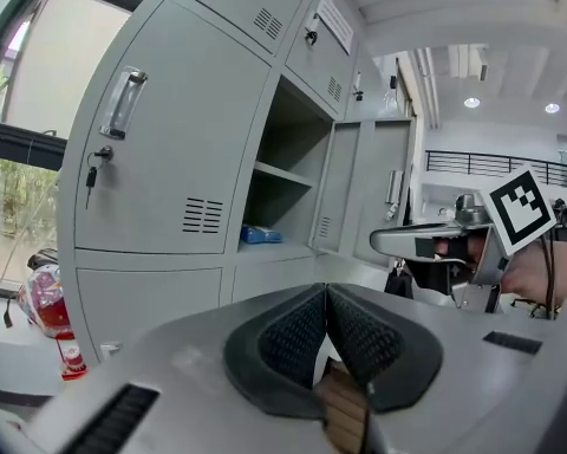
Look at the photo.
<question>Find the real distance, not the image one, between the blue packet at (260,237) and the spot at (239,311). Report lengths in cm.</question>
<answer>41.3 cm.</answer>
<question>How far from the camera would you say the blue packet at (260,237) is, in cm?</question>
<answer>49.6 cm.</answer>
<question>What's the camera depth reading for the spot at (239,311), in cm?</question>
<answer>8.5 cm.</answer>
